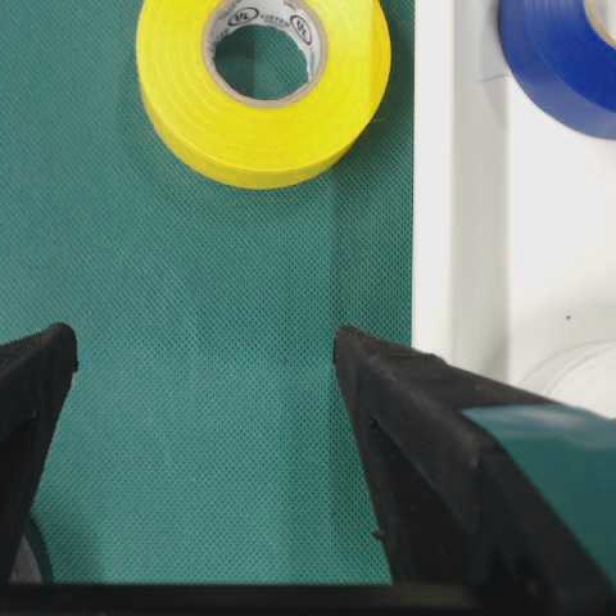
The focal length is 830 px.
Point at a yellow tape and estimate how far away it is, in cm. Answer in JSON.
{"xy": [243, 141], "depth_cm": 23.7}
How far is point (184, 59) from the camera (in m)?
0.238
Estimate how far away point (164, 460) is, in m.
0.245
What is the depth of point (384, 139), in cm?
26.1
